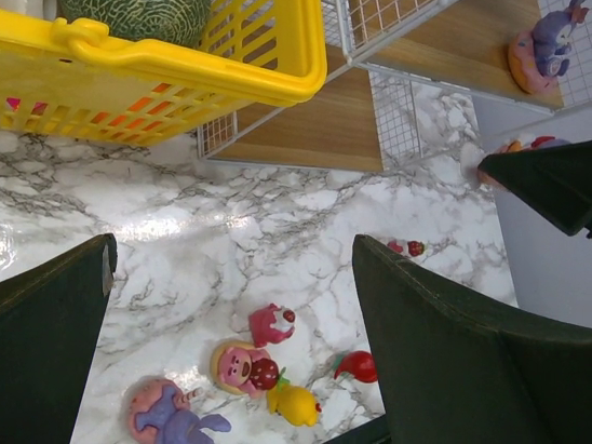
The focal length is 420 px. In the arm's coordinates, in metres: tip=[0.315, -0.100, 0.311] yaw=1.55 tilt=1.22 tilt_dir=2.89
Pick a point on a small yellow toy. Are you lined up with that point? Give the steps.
Small yellow toy: pixel (294, 403)
Spot straight below the gripper: (75, 286)
Gap right in the image ≈ 0.218 m
Gap up in the image ≈ -0.115 m
Image right, in the arm's axes = (cos(yaw), sin(yaw)) = (cos(1.55), sin(1.55)) = (0.021, 1.000)
Image up, in the arm's axes = (-sin(yaw), cos(yaw)) = (-1.000, 0.021)
Move = gap right × image right + gap up × image up = 0.218 × (0.021, 1.000) + (-0.115) × (-1.000, 0.021) = (0.120, 0.216) m
Target = tip + move = (0.315, -0.100) + (0.120, 0.216) = (0.435, 0.116) m
Distance to move = √(0.120² + 0.216²) = 0.247 m
Lined up (within 0.02 m)? 0.247 ≥ 0.02, so no
